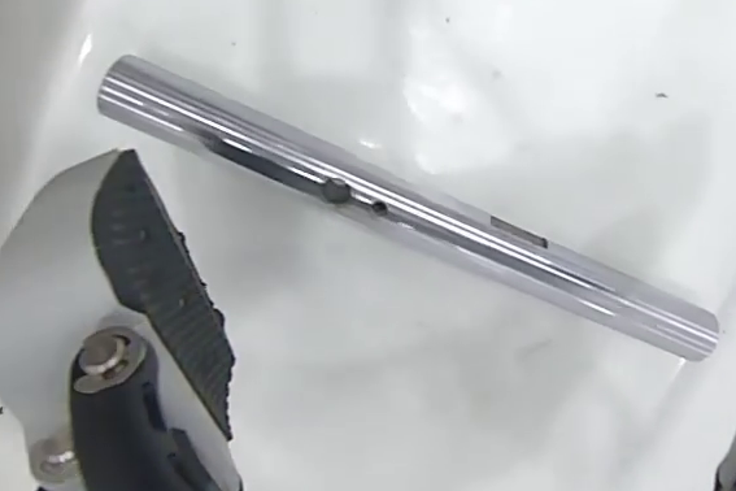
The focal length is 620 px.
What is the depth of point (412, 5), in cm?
13.9
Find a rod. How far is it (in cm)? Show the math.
Position in the image: (404, 220)
Opposite edges: (102, 78), (718, 341)
Size in the image = sqrt((718 - 102)**2 + (341 - 78)**2) = 670 px
Actual size ~ 16.8 cm
Depth = focal length * actual size / size in the image = 620 * 16.8 / 670 = 15.5 cm
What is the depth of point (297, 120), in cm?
14.0
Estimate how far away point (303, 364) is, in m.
0.154
